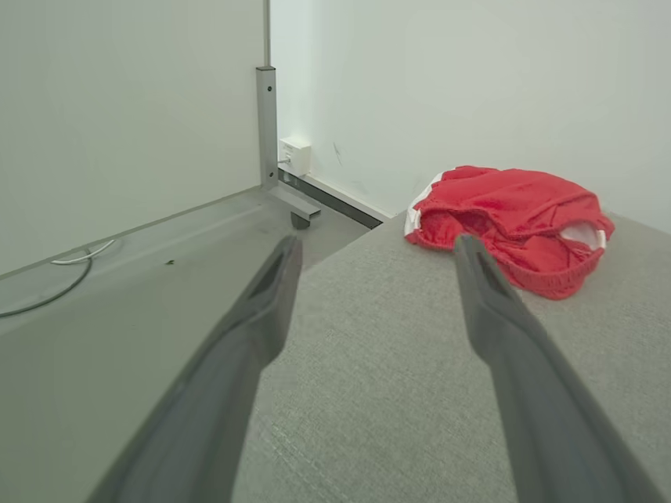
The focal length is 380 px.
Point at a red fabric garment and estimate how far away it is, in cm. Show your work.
Position in the image: (509, 206)
Endpoints: (430, 187), (601, 257)
Span in pixels = √((601 - 430)² + (257 - 187)²) = 185 px
Actual span ≈ 18.0 cm
Distance from the camera = focal length · actual span / span in pixels = 380 · 18.0 / 185 = 37.0 cm
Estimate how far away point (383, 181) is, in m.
0.92
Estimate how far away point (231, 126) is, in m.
0.85
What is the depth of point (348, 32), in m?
0.83
